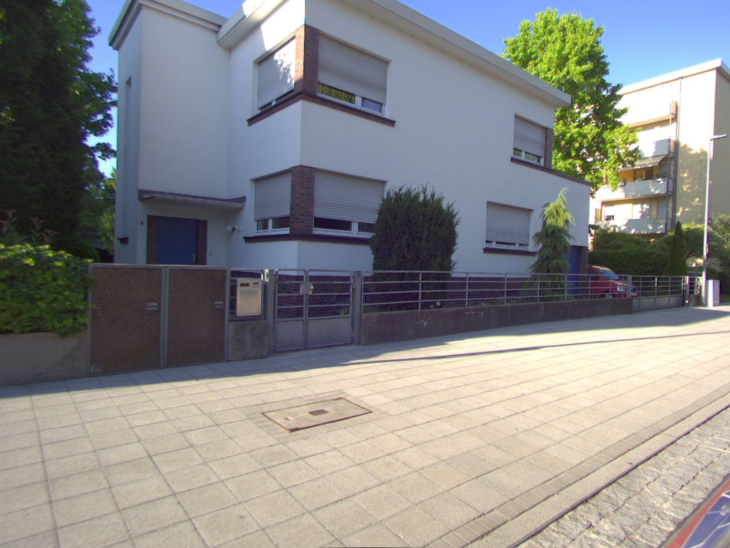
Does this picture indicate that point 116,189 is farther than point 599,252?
No

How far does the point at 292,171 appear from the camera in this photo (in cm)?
1050

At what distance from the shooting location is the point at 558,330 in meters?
9.68

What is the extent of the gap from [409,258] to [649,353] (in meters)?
4.63

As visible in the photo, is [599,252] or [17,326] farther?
[599,252]

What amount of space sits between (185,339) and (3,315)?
6.06 ft

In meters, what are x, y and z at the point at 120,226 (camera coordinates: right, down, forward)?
(-7.29, -1.38, 13.63)

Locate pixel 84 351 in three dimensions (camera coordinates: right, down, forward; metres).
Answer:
(-3.13, 0.83, 5.11)

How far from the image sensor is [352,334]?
7.66 metres

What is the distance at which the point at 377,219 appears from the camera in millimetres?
9534

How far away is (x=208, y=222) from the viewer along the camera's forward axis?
13.3 m

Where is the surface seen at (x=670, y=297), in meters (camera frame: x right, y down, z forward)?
(11.87, 0.89, 17.44)

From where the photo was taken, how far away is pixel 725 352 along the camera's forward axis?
330 inches

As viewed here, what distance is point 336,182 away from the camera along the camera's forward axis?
434 inches

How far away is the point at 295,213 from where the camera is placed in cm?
1035

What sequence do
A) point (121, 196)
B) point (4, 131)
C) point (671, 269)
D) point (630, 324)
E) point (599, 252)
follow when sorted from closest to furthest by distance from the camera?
point (4, 131), point (630, 324), point (121, 196), point (671, 269), point (599, 252)

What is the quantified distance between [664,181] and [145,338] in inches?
1458

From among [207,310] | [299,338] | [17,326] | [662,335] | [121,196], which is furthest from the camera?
[121,196]

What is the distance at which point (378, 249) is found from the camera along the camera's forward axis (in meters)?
9.89

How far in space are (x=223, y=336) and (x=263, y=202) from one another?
647 centimetres

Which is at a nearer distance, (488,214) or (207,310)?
(207,310)

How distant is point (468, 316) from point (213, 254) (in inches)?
309

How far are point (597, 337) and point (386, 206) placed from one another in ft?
16.3
